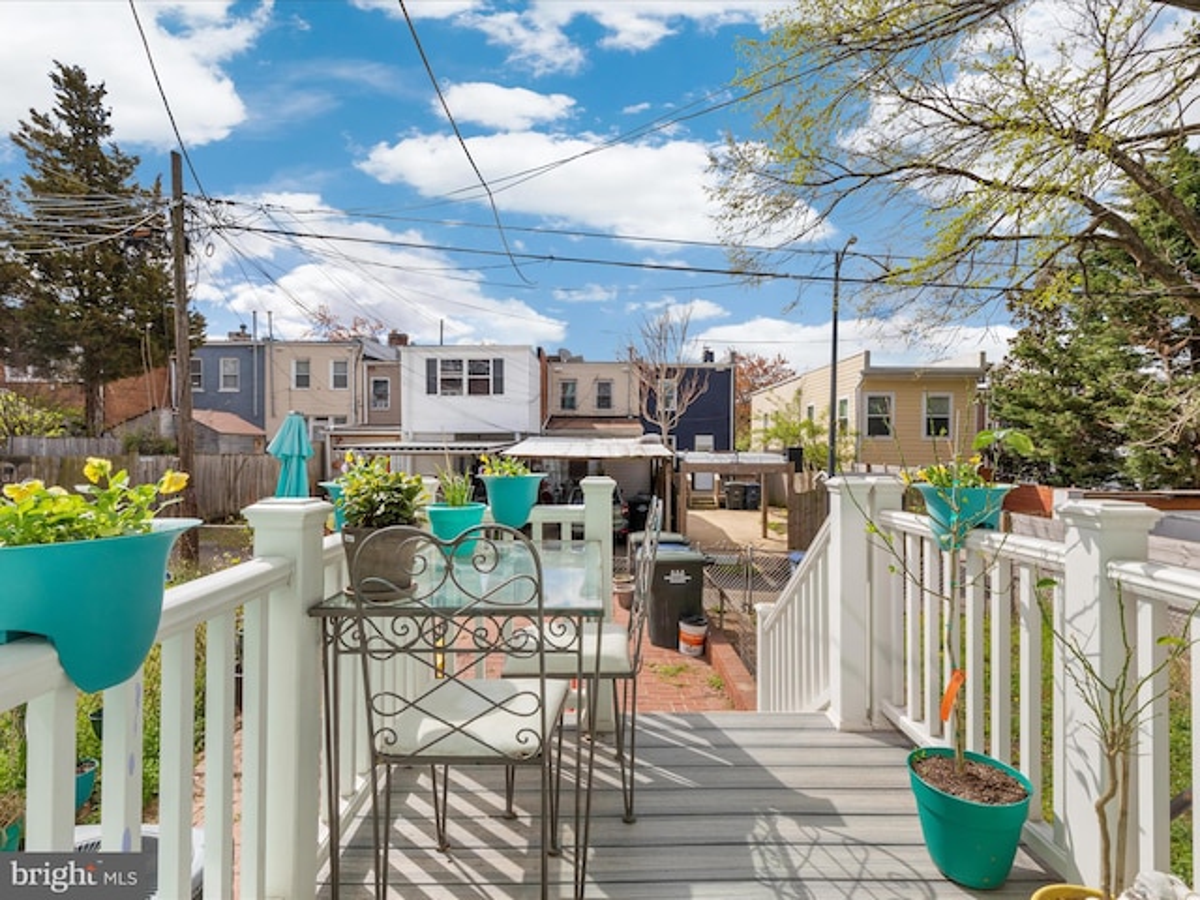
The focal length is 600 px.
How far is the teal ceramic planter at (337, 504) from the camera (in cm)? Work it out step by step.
Endpoints: (324, 481), (339, 532)
Real size: about 18.8 cm
Apparent size = sqrt((339 - 324)^2 + (532 - 481)^2) = 53 px
Depth = focal length * real size / apparent size = 600 * 18.8 / 53 = 212.8 cm
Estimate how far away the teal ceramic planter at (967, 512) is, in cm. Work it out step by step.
Endpoints: (913, 487), (1010, 487)
Real size: about 31.9 cm
Apparent size = 1010 - 913 = 97 px
Depth = focal length * real size / apparent size = 600 * 31.9 / 97 = 197.3 cm
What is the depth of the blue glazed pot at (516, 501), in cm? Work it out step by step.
Endpoints: (482, 480), (542, 480)
Real size: about 26.6 cm
Apparent size = 542 - 482 = 60 px
Depth = focal length * real size / apparent size = 600 * 26.6 / 60 = 266.0 cm
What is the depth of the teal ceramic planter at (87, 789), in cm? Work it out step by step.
Endpoints: (87, 758), (81, 810)
Real size: about 24.6 cm
Apparent size = sqrt((87 - 81)^2 + (810 - 758)^2) = 52 px
Depth = focal length * real size / apparent size = 600 * 24.6 / 52 = 283.8 cm
